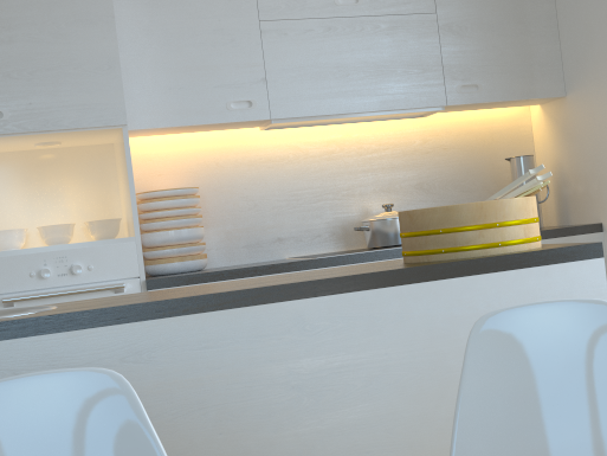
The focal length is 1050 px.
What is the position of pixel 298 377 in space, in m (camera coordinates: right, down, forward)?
(-0.01, 0.34, 2.40)

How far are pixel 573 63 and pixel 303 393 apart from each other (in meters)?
2.82

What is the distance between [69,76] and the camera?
408 cm

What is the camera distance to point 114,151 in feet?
15.4

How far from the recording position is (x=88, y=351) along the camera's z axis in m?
2.30

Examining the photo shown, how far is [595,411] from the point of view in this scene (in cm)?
168

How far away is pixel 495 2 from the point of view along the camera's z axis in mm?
4710

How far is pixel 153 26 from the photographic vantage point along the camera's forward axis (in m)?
4.36

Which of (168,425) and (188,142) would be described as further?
(188,142)

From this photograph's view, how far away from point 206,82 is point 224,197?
61 centimetres

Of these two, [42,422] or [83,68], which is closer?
[42,422]

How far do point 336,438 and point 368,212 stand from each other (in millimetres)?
2600

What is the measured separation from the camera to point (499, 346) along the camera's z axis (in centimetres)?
172

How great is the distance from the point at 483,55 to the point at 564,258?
2294mm

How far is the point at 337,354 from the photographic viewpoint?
2.42 meters

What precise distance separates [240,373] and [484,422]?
814 mm

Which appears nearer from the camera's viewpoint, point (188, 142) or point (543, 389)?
point (543, 389)

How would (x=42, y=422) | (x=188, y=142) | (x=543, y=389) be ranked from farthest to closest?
(x=188, y=142) > (x=543, y=389) > (x=42, y=422)

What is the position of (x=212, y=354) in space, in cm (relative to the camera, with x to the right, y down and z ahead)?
(-20, 28, 236)

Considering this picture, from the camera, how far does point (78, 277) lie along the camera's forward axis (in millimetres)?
4082

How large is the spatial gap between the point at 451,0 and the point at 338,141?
833 millimetres

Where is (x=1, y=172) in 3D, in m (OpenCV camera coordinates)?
(-1.26, -0.23, 4.57)

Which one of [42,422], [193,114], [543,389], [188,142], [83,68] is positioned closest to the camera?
[42,422]
